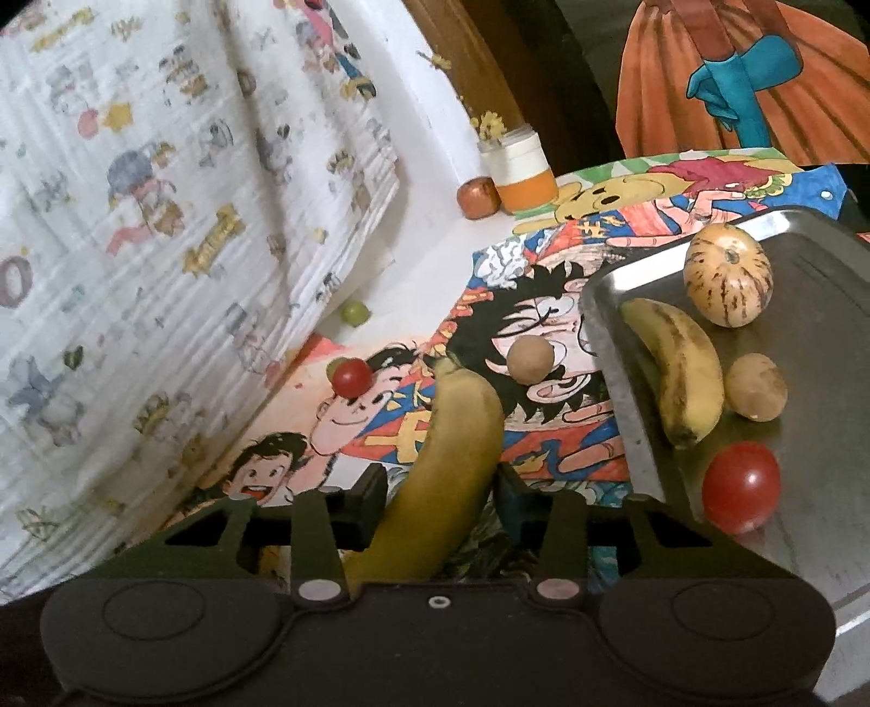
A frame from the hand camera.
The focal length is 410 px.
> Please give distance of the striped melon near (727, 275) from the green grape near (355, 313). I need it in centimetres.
34.7
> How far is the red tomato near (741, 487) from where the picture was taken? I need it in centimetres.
9.8
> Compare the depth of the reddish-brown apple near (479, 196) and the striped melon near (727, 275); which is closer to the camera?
striped melon
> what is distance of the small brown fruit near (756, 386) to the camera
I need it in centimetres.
12.3
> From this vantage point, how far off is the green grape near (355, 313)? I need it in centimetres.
41.7
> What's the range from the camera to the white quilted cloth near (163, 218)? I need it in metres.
0.240
